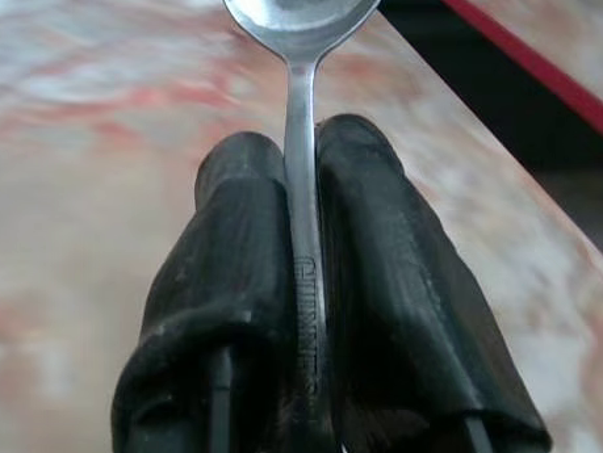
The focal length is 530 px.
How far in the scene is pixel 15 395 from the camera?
0.552 feet

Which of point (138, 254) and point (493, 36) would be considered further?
point (493, 36)

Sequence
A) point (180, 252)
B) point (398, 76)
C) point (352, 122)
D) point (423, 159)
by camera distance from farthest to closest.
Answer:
point (398, 76)
point (423, 159)
point (352, 122)
point (180, 252)

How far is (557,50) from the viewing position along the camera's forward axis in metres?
0.43

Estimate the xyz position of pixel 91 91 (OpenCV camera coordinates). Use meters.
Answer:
(-0.154, -0.099, 0.377)

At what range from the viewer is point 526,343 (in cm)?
19.5

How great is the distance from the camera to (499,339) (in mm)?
78

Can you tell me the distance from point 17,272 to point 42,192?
0.06 meters

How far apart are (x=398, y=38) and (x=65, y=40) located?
31.7cm

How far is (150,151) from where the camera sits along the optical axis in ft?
0.98

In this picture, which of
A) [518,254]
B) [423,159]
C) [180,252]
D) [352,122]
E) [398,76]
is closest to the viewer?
[180,252]

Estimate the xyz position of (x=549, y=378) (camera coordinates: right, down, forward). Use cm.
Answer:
(8.4, 5.2, 18.2)

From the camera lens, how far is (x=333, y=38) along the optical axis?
11.5 cm

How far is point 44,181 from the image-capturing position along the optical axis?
0.897 ft

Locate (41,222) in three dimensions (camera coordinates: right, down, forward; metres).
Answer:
(-0.123, -0.002, 0.244)

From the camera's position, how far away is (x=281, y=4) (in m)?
0.12

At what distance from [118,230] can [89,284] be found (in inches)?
1.43

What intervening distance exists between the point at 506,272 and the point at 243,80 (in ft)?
0.82

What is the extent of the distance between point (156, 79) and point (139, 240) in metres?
0.21

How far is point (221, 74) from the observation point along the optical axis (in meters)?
0.41

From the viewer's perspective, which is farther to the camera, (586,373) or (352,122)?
(586,373)

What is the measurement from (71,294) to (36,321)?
0.02 metres

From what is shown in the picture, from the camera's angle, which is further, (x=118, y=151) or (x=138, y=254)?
(x=118, y=151)
